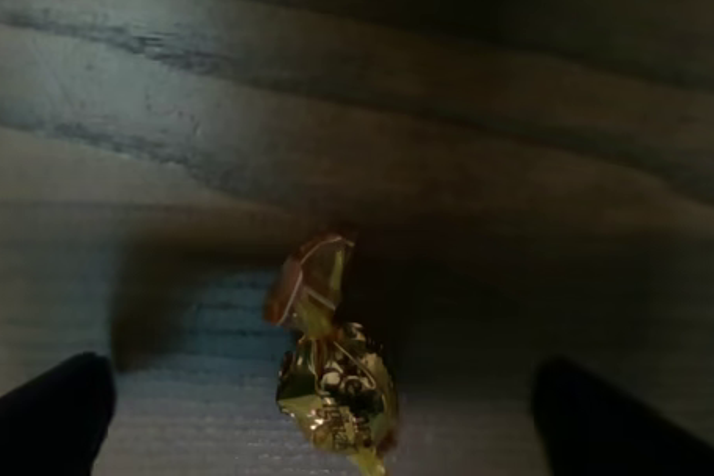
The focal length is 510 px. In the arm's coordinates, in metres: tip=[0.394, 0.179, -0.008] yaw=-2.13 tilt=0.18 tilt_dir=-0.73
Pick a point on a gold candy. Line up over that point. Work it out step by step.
Gold candy: at (334, 375)
Spot straight below the gripper: (331, 342)
Gap right in the image ≈ 0.000 m
Gap up in the image ≈ 0.004 m
Image right, in the arm's axes = (cos(yaw), sin(yaw)) = (cos(-2.13), sin(-2.13)) = (-0.531, -0.848)
Image up, in the arm's axes = (-sin(yaw), cos(yaw)) = (0.848, -0.531)
Move = gap right * image right + gap up * image up = 0.000 * (-0.531, -0.848) + 0.004 * (0.848, -0.531) = (0.003, -0.002) m
Goal = tip + move = (0.394, 0.179) + (0.003, -0.002) = (0.397, 0.177) m
Length of the move = sqrt(0.003^2 + (-0.002)^2) = 0.004 m
Lined up before moving (within 0.02 m)? 0.004 < 0.02, so yes
